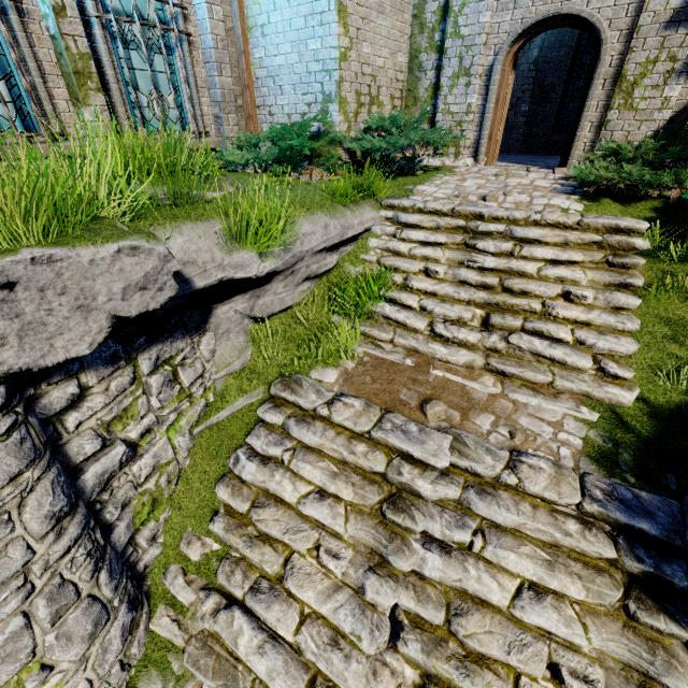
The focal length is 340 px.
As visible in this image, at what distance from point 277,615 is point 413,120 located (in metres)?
9.57

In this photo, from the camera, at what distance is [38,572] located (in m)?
2.89

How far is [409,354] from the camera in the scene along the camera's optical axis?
5.41 metres

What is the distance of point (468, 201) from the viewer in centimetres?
683

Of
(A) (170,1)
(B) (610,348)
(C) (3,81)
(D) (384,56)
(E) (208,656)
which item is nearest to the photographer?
(E) (208,656)

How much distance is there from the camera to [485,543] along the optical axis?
3.54m

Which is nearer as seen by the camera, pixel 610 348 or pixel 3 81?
pixel 610 348

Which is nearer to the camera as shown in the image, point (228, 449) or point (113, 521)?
point (113, 521)

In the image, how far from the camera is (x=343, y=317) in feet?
19.5

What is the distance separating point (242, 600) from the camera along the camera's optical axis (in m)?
3.88

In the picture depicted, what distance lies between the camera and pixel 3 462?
2707 mm

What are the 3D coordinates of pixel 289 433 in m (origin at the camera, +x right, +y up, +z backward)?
(-0.75, -1.24, -4.75)

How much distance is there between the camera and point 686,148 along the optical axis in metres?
5.74

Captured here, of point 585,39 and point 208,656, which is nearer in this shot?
point 208,656

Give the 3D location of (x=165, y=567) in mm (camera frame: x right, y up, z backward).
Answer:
(-2203, -2746, -4234)

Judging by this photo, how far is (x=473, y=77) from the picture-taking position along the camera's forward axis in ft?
27.2

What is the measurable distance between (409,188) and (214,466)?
683 centimetres

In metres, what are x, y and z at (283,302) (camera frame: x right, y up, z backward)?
(-1.02, 0.70, -5.78)

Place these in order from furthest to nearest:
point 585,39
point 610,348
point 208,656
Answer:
point 585,39
point 610,348
point 208,656

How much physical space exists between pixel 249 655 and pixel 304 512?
1.38 meters

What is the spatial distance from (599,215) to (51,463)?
26.8ft

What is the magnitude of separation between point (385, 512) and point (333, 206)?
4.74m

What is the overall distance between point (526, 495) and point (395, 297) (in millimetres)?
3400
